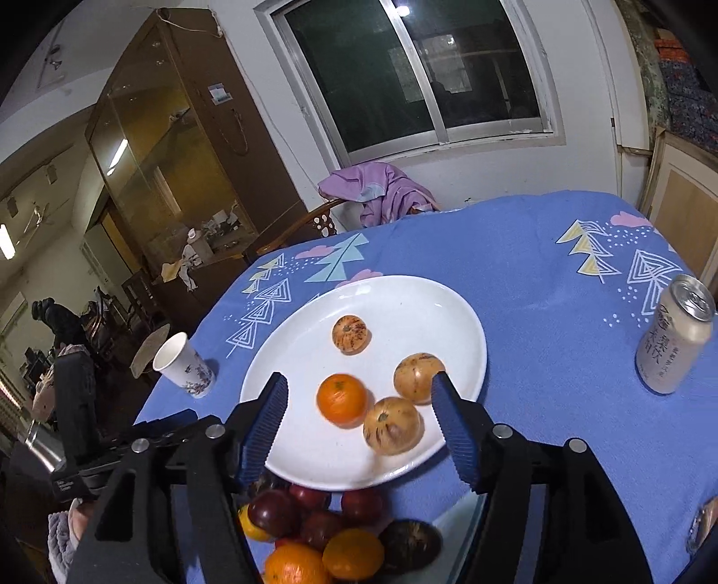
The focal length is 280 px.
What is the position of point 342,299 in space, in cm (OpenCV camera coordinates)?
(-2.5, -0.8, 36.0)

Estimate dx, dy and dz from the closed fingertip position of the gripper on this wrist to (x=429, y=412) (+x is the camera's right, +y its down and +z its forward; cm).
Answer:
(5.6, 5.3, 8.7)

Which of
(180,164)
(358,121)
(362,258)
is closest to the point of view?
(362,258)

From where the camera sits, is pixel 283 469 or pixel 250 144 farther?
pixel 250 144

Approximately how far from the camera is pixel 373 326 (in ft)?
1.069

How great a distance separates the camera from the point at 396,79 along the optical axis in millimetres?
987

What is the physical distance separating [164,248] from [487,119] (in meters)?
2.072

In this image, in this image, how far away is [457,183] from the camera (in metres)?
1.131

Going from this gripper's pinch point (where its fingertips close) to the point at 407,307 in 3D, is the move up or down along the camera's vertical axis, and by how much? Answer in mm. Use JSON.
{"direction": "up", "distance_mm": 34}

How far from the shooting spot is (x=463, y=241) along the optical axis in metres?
0.396

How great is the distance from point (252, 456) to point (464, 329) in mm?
221

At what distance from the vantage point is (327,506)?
0.181 m

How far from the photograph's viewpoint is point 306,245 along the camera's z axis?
0.619 m

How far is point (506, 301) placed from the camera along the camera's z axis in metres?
0.283

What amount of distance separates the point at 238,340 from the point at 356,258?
0.246 meters

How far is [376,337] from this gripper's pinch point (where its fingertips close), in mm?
183

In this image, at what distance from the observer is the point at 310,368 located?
31.1cm

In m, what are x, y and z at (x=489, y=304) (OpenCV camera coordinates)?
(0.146, -0.002, 0.291)

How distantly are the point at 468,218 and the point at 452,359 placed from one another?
29.7cm

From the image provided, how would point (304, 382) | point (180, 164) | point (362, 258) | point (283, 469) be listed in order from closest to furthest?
point (283, 469)
point (304, 382)
point (362, 258)
point (180, 164)

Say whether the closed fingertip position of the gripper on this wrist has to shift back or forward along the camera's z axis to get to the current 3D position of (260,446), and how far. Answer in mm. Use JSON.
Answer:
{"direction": "back", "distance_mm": 49}

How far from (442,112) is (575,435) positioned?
1.353 meters

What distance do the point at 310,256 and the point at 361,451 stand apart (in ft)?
1.368

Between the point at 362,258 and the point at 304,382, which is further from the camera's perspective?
the point at 362,258

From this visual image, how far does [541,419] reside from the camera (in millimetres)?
176

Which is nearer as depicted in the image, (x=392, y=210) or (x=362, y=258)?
(x=362, y=258)

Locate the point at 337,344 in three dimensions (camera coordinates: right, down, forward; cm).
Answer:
(-2.5, 4.1, 29.4)
